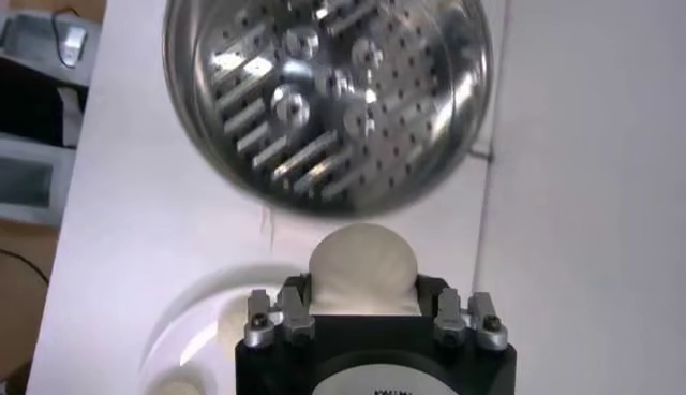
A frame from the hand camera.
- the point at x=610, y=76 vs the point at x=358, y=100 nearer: point at x=358, y=100
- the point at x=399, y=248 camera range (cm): 23.3
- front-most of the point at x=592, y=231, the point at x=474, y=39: point at x=474, y=39
